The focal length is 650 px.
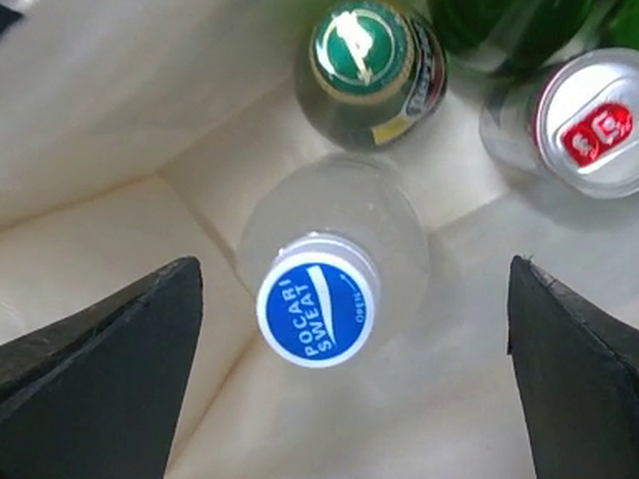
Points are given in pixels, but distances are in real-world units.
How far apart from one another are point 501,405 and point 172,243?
174mm

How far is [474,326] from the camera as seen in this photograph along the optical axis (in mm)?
250

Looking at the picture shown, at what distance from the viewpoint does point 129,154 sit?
0.29 meters

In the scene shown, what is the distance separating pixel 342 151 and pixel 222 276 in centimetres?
9.4

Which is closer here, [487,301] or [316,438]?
[316,438]

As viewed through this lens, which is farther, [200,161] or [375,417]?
[200,161]

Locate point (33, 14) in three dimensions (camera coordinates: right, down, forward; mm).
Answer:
(-58, -46, 133)

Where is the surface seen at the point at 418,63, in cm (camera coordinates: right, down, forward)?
(3.3, -5.9, 21.2)

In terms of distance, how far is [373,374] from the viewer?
253mm

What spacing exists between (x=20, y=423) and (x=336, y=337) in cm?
9.0

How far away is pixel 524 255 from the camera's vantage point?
283 mm

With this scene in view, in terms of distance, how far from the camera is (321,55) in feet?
0.56

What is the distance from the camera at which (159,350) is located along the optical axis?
0.12 meters

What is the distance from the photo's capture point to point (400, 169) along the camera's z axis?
14.03 inches

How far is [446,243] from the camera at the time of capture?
0.34 metres

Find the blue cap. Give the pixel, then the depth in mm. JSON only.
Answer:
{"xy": [316, 309], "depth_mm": 160}

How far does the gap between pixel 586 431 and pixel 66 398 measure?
71mm

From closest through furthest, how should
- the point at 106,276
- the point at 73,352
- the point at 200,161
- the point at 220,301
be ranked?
1. the point at 73,352
2. the point at 106,276
3. the point at 220,301
4. the point at 200,161
